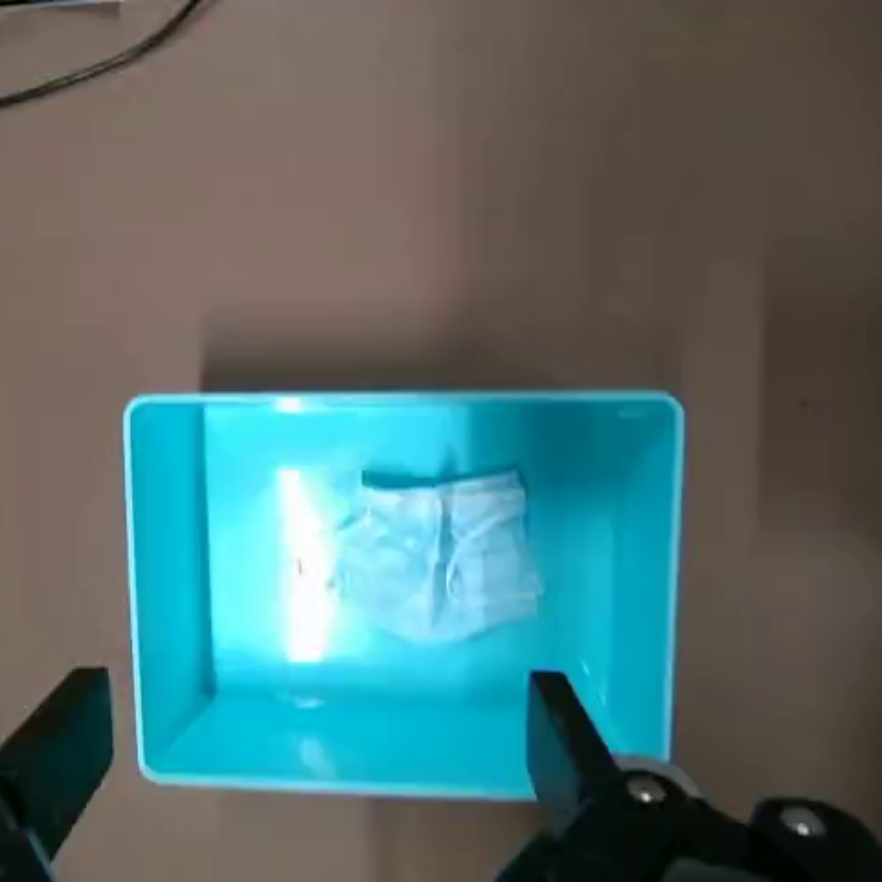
Q: Measured only along the gripper's pointing direction, how far away from the fingertips is the blue box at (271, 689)? A rough figure will do.
A: 36 cm
Q: My fingers vs the blue box: how far apart, left to right? A rough figure will do.
A: left by 7 cm
